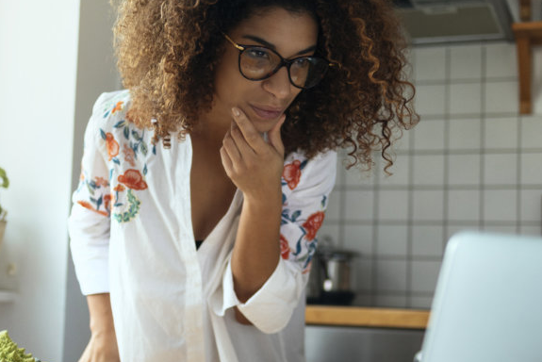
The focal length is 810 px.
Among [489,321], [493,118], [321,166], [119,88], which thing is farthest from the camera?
[493,118]

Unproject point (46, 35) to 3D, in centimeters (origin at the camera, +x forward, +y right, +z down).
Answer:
(208, -57, -37)

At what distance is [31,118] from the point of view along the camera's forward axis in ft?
6.75

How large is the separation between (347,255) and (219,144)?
140cm

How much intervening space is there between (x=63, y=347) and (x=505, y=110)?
1770mm

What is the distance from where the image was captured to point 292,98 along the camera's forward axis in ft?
4.08

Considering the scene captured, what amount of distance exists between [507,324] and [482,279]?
0.12 feet

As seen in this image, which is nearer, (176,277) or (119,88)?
(176,277)

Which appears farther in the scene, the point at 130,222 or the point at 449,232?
the point at 449,232

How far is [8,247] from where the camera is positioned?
203 cm

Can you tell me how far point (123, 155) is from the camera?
4.70 feet

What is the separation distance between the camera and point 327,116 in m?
1.40

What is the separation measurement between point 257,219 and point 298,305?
39cm

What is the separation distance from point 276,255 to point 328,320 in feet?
3.77

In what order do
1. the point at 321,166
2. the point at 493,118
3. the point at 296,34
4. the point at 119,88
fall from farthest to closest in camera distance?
the point at 493,118, the point at 119,88, the point at 321,166, the point at 296,34

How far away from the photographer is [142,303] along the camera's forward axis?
1390mm

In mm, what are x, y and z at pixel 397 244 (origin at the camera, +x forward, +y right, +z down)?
(2986, 469, 236)

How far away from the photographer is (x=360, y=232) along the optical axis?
304 cm

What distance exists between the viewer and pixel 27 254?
2016 mm

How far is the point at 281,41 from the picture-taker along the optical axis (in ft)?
3.93

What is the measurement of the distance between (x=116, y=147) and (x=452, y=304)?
1.07 metres

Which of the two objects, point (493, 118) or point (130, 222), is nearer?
point (130, 222)

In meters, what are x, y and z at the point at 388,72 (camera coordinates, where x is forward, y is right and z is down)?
(1.39, 0.20, -0.19)
